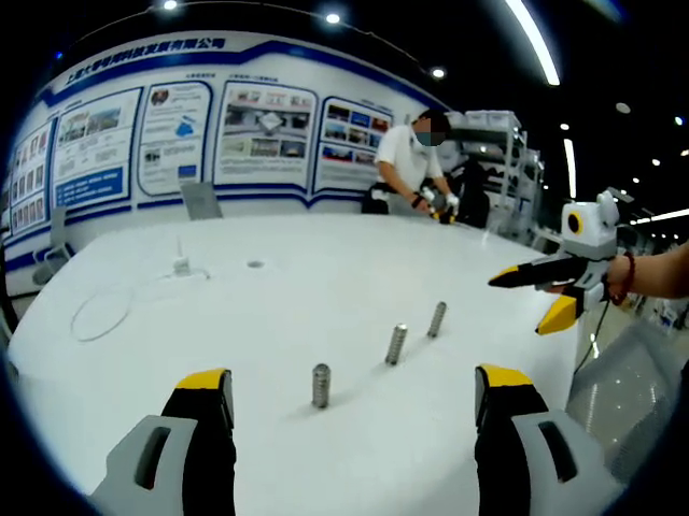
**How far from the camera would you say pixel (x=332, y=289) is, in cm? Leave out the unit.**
42.6

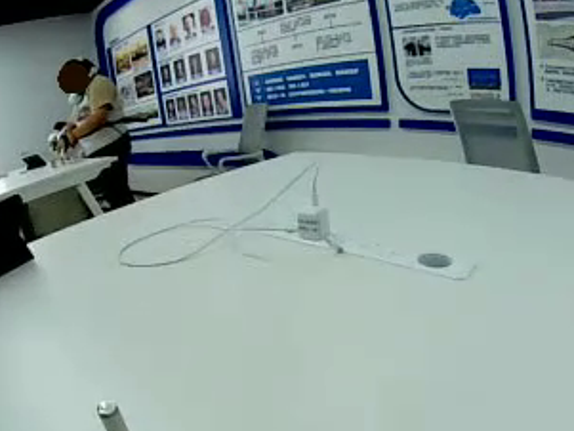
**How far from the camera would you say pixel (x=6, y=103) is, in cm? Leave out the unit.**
368.9

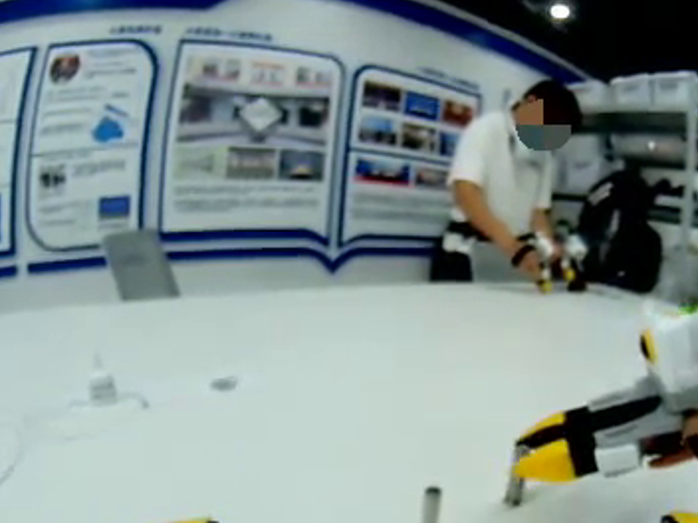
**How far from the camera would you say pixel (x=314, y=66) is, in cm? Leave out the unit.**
225.2

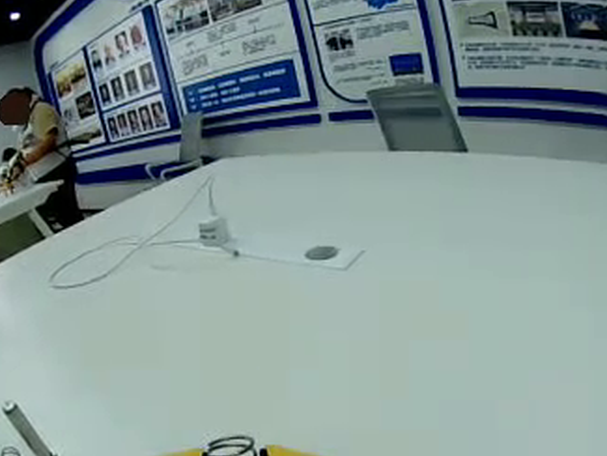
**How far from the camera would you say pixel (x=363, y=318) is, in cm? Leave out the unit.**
33.8

